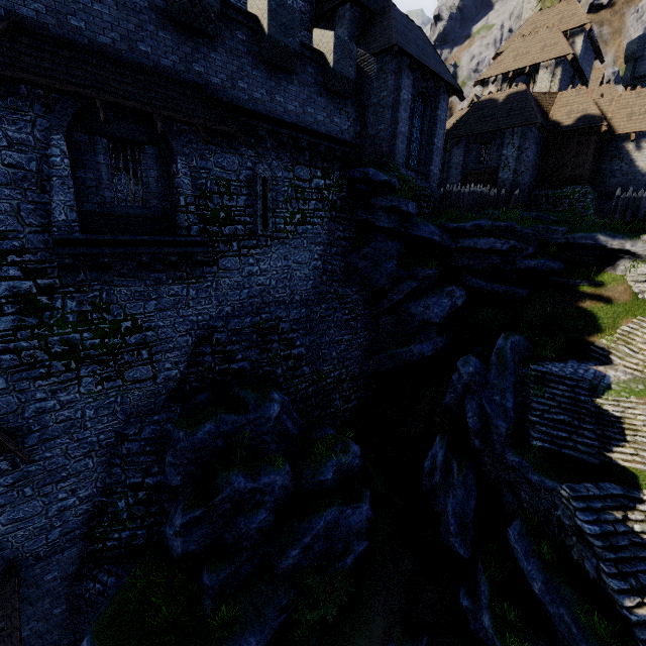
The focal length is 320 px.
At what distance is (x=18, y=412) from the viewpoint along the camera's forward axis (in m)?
9.05

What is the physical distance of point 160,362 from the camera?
1145 cm

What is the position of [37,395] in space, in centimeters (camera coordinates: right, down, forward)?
(-817, 207, 926)

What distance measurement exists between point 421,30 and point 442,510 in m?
25.5

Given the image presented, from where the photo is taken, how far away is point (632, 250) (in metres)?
17.3

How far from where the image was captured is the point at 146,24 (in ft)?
28.8

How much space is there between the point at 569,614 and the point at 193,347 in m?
14.4

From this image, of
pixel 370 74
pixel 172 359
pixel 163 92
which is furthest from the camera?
pixel 370 74

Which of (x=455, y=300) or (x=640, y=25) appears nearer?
(x=455, y=300)

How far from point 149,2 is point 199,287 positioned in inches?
313

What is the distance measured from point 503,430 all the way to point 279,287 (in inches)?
441

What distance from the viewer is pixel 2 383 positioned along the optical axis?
28.5 feet

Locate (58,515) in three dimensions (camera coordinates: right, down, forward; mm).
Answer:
(-8447, 6130, 10297)

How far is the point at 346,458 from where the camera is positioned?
44.0 feet

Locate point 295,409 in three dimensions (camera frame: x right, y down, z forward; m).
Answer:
(-1.30, 4.03, 15.07)

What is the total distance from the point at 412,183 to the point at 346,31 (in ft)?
28.1

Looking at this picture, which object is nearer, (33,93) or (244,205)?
(33,93)

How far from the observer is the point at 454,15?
78688 mm

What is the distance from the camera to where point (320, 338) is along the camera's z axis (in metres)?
16.1

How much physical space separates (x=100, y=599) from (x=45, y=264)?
10937 millimetres

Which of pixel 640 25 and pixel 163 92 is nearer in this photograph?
pixel 163 92

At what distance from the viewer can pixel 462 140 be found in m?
25.0

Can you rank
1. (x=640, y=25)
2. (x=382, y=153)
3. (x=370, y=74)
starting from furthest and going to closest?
(x=640, y=25) > (x=382, y=153) > (x=370, y=74)
